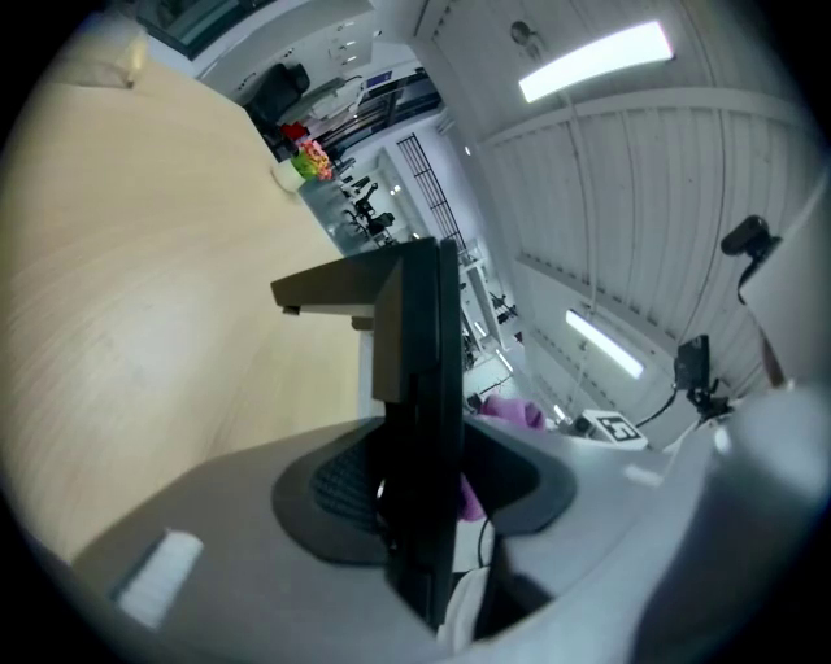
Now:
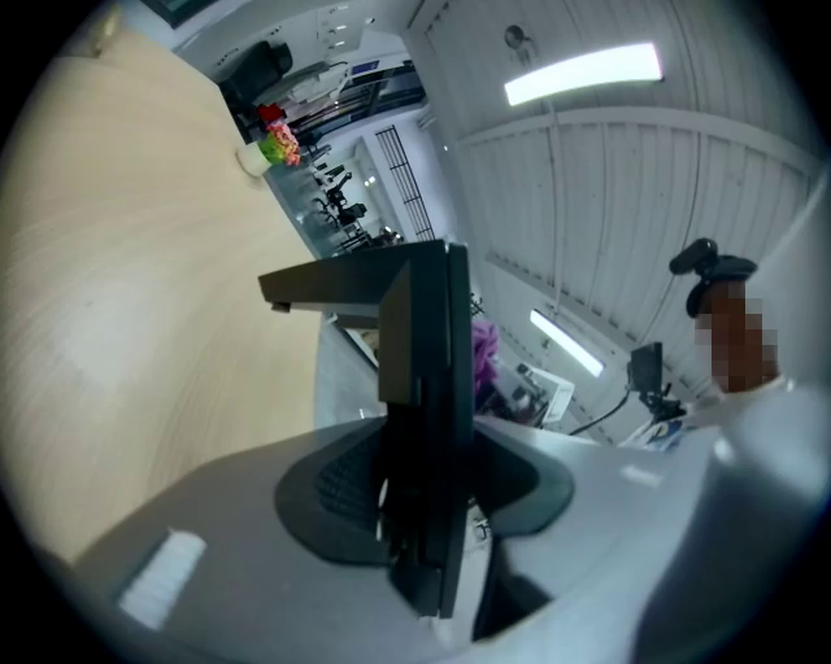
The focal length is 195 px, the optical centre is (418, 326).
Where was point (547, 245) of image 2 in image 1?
[579, 242]
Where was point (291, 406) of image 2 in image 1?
[337, 406]
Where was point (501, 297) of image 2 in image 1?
[535, 299]
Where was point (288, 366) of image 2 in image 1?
[333, 368]
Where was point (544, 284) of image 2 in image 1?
[579, 283]
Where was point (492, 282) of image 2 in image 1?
[525, 283]
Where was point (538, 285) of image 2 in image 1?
[573, 284]
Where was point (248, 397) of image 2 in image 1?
[298, 396]
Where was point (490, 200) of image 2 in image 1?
[517, 199]
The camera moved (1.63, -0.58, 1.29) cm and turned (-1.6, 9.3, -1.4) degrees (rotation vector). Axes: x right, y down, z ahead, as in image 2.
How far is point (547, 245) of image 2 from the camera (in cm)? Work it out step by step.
Match in image 1: (579, 242)
Lens distortion: too large to triangulate
Depth ≈ 197.2 cm
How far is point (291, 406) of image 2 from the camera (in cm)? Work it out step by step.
Match in image 1: (337, 406)
Lens distortion: too large to triangulate
Depth ≈ 28.7 cm
